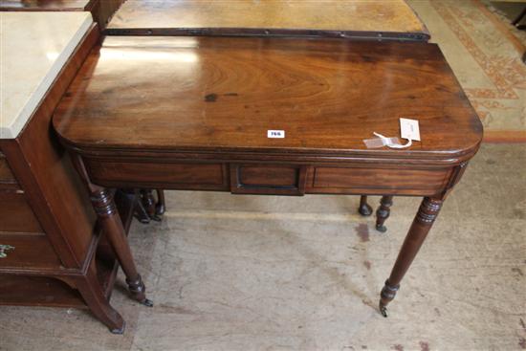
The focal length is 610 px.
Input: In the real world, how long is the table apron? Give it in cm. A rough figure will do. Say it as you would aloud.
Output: eighty-six centimetres
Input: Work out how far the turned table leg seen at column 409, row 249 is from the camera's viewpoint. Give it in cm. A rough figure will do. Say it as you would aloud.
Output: one hundred sixty-two centimetres
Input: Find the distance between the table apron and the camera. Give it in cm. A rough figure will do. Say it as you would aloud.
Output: one hundred forty-two centimetres
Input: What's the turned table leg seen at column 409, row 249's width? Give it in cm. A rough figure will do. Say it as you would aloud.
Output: four centimetres
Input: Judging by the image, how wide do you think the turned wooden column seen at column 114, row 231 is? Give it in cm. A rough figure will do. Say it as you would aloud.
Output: five centimetres
